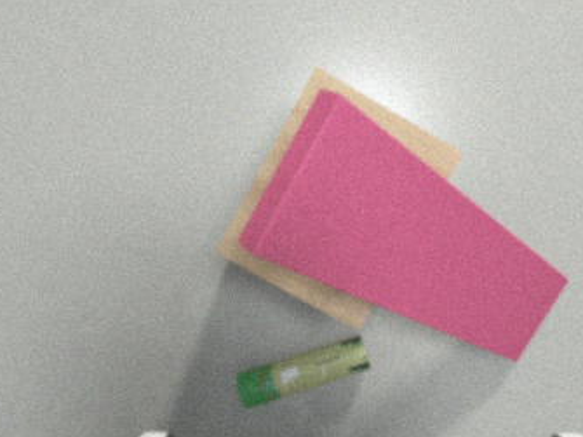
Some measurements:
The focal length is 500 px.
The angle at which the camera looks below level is 87 deg.
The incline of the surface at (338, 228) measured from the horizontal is 37 deg.
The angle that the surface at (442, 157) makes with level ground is 0 deg.
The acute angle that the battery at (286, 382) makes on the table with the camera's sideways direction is 19 deg.
